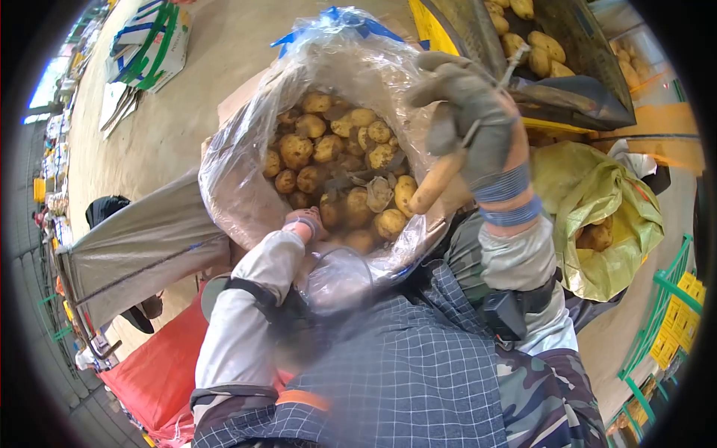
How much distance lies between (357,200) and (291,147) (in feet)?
0.749

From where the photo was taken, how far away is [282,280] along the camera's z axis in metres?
0.335

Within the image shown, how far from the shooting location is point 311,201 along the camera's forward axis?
0.614 m

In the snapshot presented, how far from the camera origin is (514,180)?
0.144 meters

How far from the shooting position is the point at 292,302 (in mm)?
420

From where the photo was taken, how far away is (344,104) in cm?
59.3

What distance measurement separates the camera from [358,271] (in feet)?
1.354

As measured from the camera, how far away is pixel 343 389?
0.185 meters

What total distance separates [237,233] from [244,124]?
8.63 inches

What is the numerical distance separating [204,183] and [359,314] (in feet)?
1.340

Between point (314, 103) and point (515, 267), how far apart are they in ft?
1.935

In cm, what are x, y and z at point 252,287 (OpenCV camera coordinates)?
(-15.7, 8.3, 29.2)

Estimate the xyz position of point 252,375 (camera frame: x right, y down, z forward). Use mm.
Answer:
(-121, 161, 192)

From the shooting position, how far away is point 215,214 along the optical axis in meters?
0.399

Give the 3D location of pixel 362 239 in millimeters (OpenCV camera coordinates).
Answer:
(0, 26, 555)

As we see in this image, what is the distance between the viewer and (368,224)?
0.580 m

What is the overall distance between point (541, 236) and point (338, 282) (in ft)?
1.066
